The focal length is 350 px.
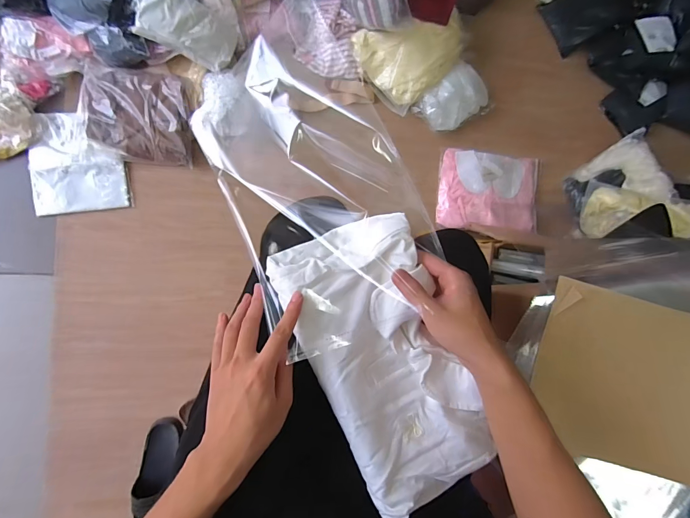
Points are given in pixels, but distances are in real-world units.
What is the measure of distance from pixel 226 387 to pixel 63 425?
84.3cm

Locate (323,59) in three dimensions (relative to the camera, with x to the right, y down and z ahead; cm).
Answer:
(-6.3, -57.4, 101.4)

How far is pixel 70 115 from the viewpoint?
909mm

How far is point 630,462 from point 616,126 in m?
1.12

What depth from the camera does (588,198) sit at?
102.6 centimetres

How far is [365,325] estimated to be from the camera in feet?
1.29

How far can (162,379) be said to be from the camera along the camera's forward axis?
34.68 inches

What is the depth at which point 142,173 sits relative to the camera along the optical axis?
0.93m

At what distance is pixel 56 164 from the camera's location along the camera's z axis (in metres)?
0.90

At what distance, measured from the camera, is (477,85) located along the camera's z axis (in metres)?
1.05

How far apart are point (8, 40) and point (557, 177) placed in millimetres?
1655

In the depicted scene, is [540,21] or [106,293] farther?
[540,21]

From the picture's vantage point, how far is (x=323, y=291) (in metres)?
0.39

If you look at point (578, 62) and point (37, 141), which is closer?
point (37, 141)

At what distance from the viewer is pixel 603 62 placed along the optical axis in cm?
115.8

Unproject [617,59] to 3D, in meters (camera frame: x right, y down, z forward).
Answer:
(0.883, -0.646, 1.141)

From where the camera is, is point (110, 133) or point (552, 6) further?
point (552, 6)

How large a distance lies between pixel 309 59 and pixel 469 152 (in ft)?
1.78

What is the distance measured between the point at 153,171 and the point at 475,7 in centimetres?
109.8

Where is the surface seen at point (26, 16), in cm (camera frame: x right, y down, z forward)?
(-78.7, -59.9, 87.2)

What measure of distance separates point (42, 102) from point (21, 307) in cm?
80.9
